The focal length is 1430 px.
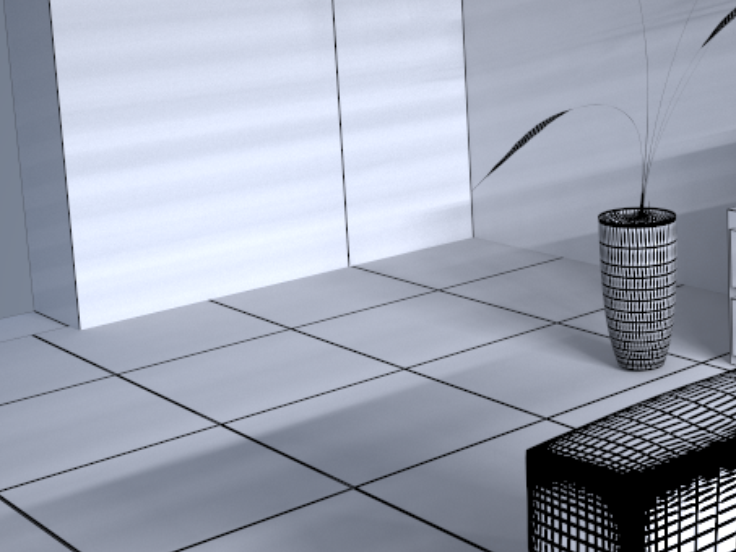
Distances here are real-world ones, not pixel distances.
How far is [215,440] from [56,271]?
139 cm

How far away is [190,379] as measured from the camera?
167 inches

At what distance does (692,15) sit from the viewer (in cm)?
457

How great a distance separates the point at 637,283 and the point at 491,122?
177 centimetres

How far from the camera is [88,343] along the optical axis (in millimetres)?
4676

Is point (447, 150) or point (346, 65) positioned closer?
point (346, 65)

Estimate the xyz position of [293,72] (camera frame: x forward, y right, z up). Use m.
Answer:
(5.13, -0.27, 0.73)

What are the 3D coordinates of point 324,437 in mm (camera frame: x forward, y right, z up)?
(3706, -107, -404)

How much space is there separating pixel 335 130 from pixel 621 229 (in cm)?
168

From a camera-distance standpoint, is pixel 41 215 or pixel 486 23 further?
pixel 486 23

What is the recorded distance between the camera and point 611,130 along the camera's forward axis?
499 cm

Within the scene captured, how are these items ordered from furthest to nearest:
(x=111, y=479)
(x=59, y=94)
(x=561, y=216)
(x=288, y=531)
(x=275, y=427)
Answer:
(x=561, y=216) > (x=59, y=94) > (x=275, y=427) > (x=111, y=479) > (x=288, y=531)

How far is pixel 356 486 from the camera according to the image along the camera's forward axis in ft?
11.1

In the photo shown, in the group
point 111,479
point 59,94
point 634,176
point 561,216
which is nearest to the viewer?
point 111,479

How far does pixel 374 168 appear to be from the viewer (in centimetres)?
541

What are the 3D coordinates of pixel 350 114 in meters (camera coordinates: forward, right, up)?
(5.30, -0.07, 0.60)

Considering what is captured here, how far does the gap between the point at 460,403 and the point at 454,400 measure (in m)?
0.03

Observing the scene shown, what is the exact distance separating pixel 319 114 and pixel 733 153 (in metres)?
1.53

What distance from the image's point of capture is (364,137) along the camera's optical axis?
5.36 metres

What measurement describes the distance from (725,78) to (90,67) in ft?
6.73

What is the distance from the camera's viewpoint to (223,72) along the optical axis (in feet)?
16.3

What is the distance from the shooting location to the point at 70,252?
4.78 metres

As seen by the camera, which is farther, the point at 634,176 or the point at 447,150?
the point at 447,150
